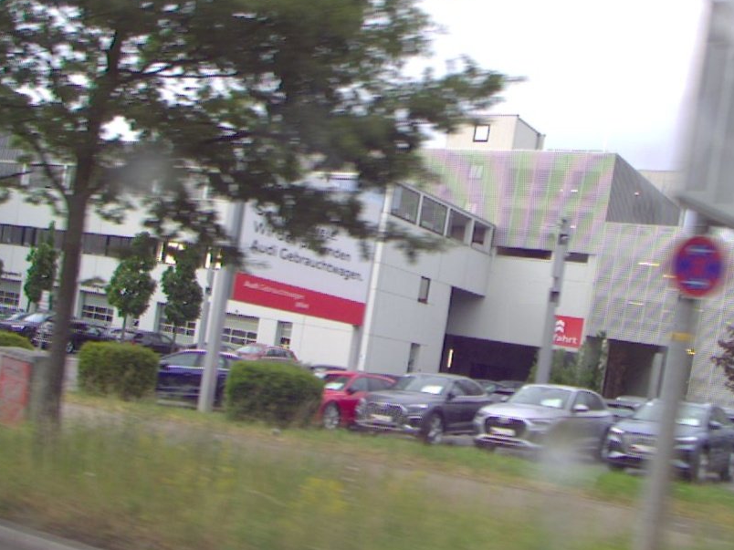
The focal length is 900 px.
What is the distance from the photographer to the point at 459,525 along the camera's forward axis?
7.18 m

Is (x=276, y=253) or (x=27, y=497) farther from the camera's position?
(x=276, y=253)

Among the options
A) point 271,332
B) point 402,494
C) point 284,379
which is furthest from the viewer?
point 271,332

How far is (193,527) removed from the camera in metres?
6.83

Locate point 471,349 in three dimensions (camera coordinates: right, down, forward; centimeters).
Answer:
(919, 632, 7844)

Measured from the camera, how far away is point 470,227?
6350 centimetres

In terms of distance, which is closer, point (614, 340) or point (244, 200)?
point (244, 200)

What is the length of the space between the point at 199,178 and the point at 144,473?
8.93 ft

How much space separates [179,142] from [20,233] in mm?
70958

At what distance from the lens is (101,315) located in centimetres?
6804

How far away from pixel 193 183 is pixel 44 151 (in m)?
1.60

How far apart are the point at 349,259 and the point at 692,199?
20425 mm

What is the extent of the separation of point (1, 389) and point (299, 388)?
6056 millimetres

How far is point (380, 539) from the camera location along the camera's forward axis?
20.8 feet

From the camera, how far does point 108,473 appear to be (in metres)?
7.57

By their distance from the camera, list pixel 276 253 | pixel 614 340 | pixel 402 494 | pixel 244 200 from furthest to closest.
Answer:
1. pixel 614 340
2. pixel 276 253
3. pixel 244 200
4. pixel 402 494

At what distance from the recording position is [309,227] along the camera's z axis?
875 cm

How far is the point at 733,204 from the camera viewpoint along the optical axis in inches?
232

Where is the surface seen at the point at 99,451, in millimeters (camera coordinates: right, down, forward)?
(-2487, 1580, 8352)

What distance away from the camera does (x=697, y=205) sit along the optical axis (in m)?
5.65

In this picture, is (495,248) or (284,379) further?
(495,248)

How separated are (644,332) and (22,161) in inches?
2113

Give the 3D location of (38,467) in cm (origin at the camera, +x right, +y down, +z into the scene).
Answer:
(-295, 167, 811)
